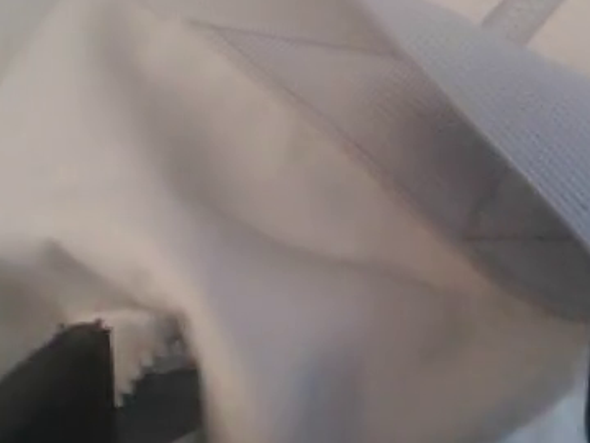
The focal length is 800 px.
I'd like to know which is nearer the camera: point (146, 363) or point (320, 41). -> Point (146, 363).
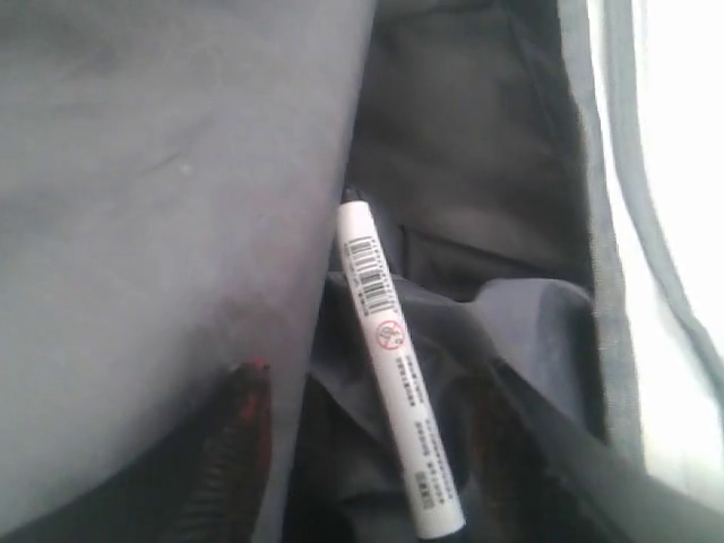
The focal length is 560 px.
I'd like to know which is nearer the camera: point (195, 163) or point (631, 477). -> Point (631, 477).
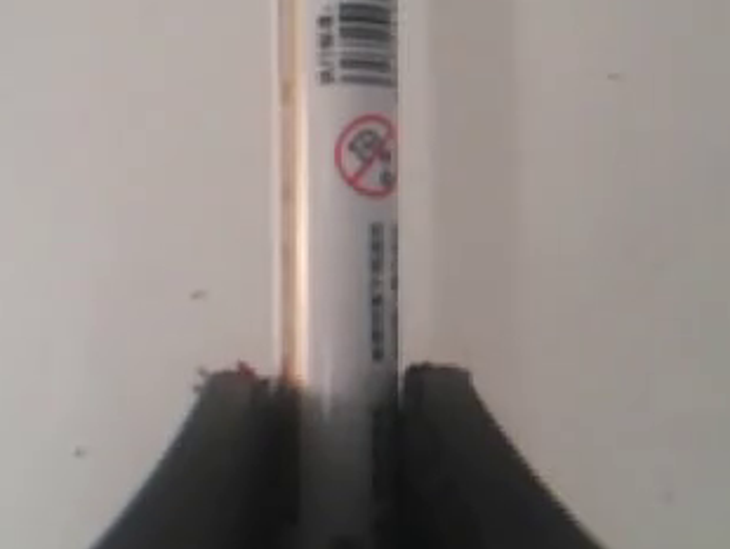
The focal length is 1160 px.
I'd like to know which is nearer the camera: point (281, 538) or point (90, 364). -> Point (281, 538).
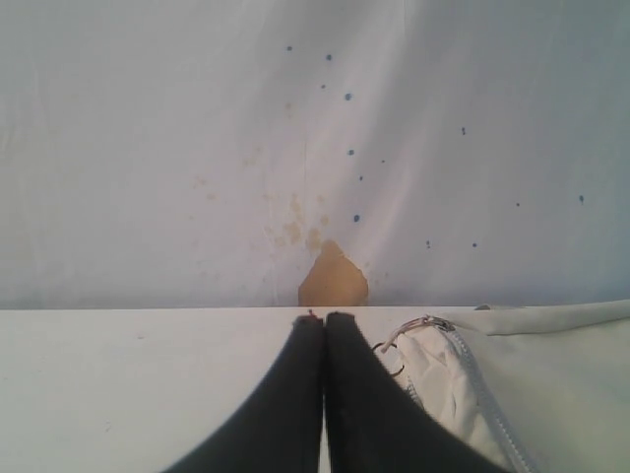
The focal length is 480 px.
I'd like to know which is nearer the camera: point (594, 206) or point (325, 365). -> Point (325, 365).
